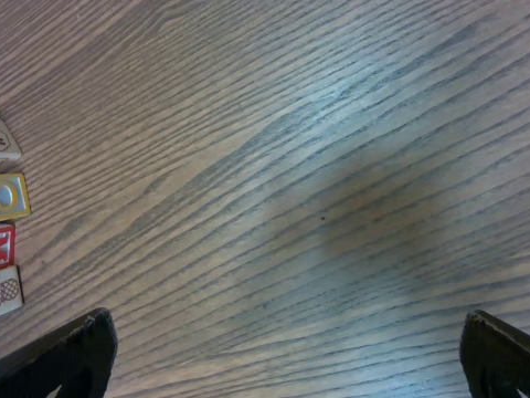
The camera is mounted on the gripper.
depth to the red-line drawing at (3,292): 24.7 centimetres.
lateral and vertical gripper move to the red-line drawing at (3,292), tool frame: Left 19.7 centimetres, down 9.1 centimetres.
